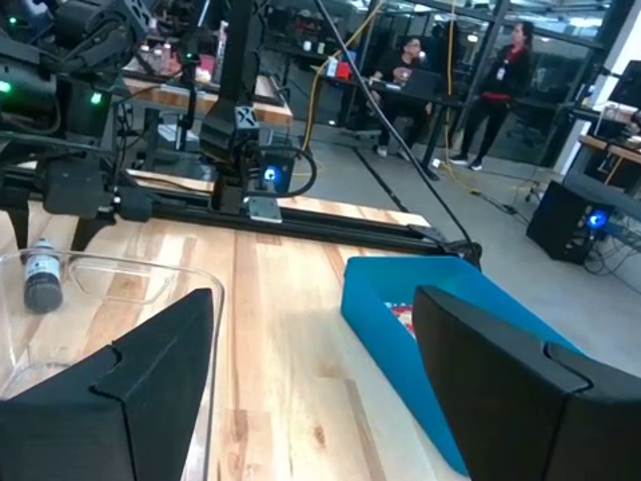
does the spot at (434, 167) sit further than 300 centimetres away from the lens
yes
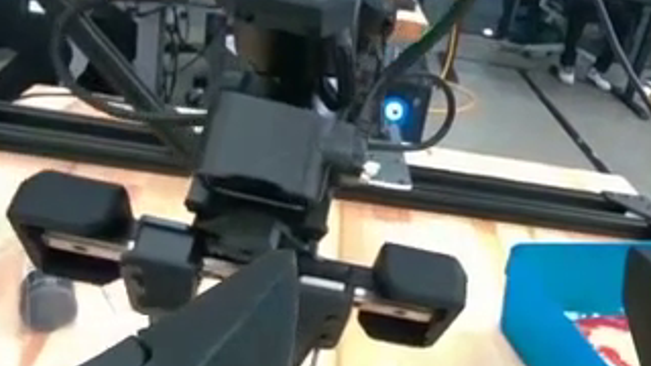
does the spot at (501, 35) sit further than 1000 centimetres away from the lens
no
